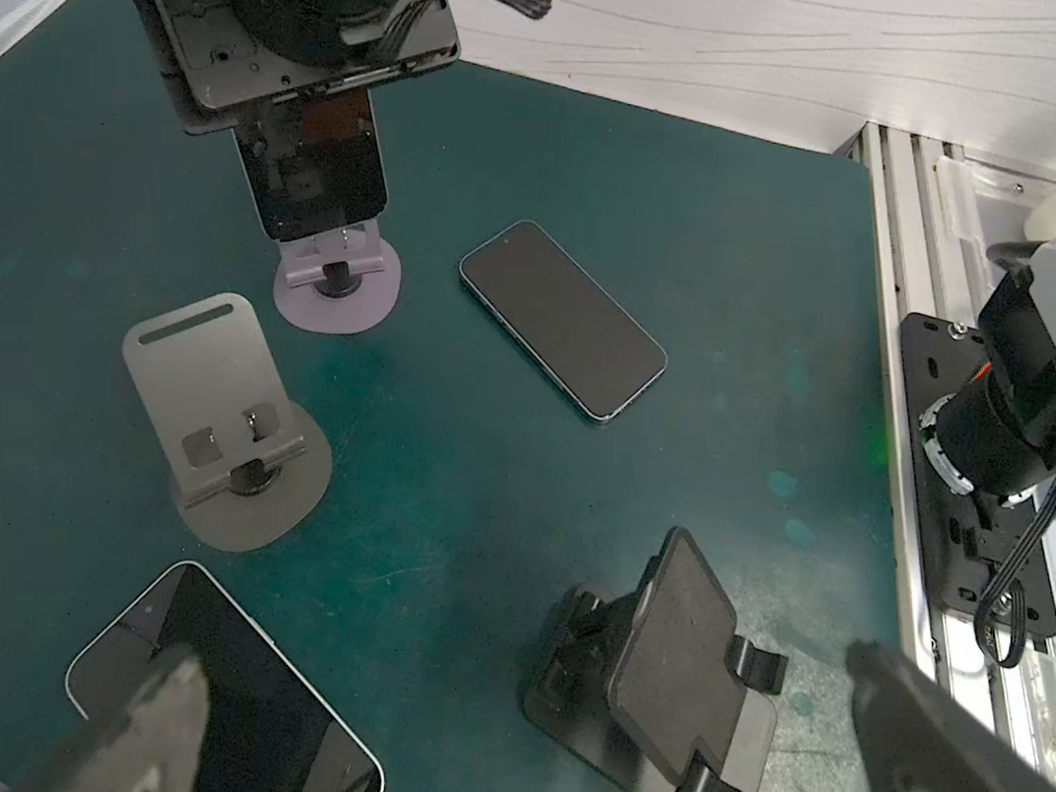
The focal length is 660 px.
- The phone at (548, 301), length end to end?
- 14.7 centimeters.
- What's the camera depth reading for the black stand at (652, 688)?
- 24.0 centimeters.
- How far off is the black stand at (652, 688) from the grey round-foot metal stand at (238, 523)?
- 23.3 centimeters.
